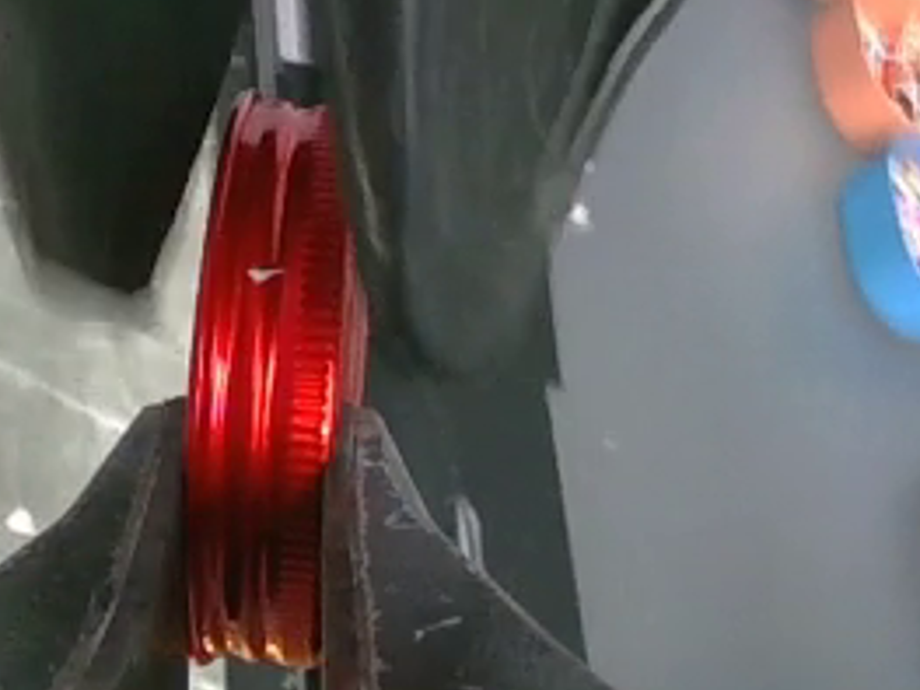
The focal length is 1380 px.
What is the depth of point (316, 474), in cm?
12.4
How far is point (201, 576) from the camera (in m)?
0.127
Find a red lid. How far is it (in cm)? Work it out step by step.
Position in the image: (271, 302)
Edges: (242, 658), (305, 105)
Span in pixels = sqrt((305 - 242)**2 + (658 - 105)**2) = 557 px
Real span ~ 5.5 cm
Depth = focal length * real span / span in pixels = 1380 * 5.5 / 557 = 13.6 cm
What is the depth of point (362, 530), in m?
0.105
